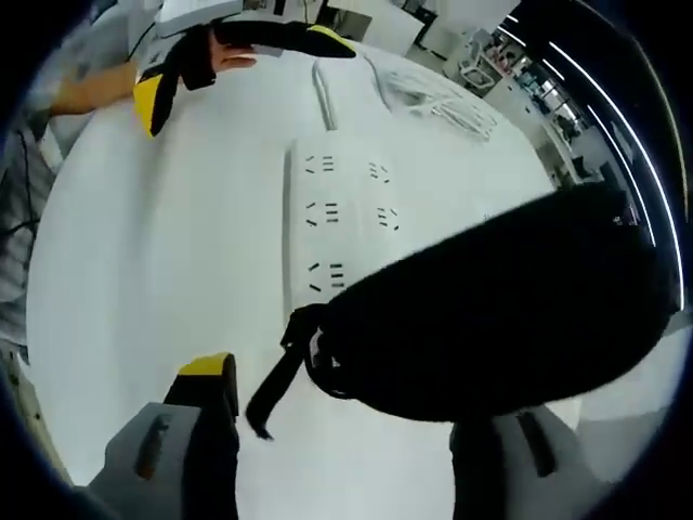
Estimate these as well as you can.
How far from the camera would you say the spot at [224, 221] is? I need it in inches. 6.4
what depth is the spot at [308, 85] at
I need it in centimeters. 24.8
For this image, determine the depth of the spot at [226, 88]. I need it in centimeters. 20.9
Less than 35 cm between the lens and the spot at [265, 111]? yep
